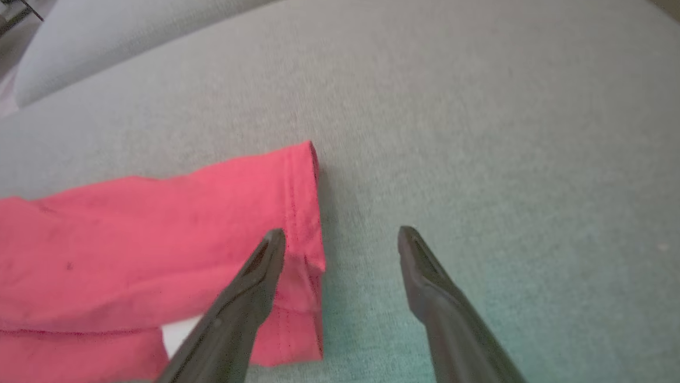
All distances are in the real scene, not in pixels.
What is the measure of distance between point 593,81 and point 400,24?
0.471 ft

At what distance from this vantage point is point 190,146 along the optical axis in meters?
0.214

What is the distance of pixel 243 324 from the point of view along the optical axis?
7.2cm

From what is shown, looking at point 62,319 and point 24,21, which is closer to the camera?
point 62,319

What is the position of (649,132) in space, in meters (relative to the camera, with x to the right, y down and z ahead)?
(0.172, -0.034, 0.156)

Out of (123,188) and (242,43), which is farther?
(242,43)

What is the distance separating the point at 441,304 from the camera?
0.243 ft

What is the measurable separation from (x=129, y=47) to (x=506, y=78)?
1.804ft

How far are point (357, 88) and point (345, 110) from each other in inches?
0.85

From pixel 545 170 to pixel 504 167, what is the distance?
0.020 metres

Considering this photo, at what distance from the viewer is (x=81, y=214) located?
0.614 ft

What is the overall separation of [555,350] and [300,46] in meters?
0.268

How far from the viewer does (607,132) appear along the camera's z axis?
0.160 meters

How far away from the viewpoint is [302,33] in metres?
0.267

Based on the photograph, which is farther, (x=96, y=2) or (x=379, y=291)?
(x=96, y=2)

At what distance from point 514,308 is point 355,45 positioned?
0.215m

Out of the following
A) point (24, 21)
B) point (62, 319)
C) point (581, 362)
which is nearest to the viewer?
point (581, 362)

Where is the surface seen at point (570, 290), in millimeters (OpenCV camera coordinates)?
(105, 45, 126)

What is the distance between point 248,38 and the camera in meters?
0.286

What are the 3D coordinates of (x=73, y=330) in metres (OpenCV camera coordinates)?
(-0.145, 0.075, 0.144)

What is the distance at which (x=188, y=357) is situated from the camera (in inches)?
2.31

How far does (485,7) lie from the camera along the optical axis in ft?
0.781

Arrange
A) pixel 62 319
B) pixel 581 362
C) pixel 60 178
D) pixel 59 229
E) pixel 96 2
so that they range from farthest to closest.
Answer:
pixel 96 2
pixel 60 178
pixel 59 229
pixel 62 319
pixel 581 362
